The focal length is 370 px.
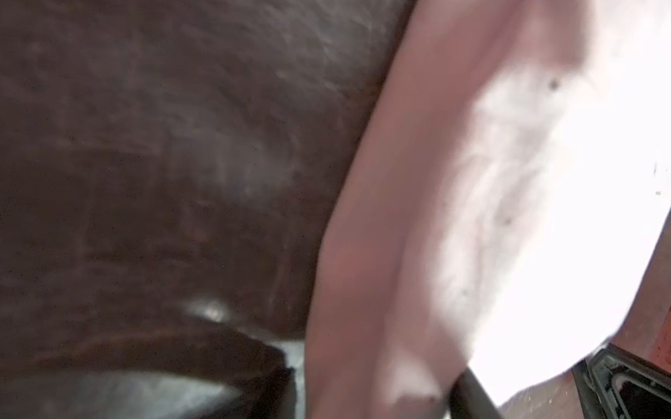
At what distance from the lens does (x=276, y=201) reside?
0.08m

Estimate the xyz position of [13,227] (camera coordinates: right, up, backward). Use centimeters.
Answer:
(-4.6, -0.2, -5.9)

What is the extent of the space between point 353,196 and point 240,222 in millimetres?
26

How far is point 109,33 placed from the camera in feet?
0.18

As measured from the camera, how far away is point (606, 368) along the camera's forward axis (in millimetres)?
226

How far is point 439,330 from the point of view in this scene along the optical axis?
8.4 centimetres

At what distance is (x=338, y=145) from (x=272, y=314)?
40 mm

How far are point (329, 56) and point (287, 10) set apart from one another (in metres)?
0.01

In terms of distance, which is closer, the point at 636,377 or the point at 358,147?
the point at 358,147

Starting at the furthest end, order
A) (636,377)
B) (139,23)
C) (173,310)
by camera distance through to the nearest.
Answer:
(636,377), (173,310), (139,23)

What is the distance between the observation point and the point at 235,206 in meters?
0.08

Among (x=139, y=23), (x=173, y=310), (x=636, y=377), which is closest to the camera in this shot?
(x=139, y=23)

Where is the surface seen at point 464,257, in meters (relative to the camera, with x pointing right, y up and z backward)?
(0.030, -0.010, -0.085)

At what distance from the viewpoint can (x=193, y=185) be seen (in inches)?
2.80

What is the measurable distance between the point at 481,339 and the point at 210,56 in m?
0.08

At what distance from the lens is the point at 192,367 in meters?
0.09

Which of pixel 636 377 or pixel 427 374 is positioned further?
pixel 636 377

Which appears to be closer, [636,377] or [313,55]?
[313,55]

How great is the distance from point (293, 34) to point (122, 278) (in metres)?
0.05

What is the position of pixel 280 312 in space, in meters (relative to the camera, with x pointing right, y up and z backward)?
(-0.013, -0.022, -0.094)

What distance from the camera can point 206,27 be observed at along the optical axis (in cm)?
6.3

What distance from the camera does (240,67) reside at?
0.07 m
